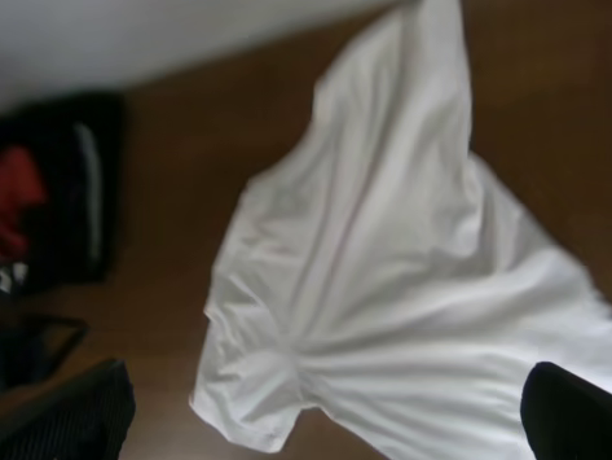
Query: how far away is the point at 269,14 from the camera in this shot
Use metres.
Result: Maybe 0.54 metres.
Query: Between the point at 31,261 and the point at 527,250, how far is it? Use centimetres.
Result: They're about 68 centimetres apart.
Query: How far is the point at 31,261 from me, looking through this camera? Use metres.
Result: I'd estimate 0.65 metres.
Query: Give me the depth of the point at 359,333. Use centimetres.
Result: Around 47 centimetres.
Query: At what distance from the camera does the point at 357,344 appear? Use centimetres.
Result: Roughly 47 centimetres from the viewpoint.
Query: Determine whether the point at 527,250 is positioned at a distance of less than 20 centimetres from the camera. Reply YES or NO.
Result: NO.
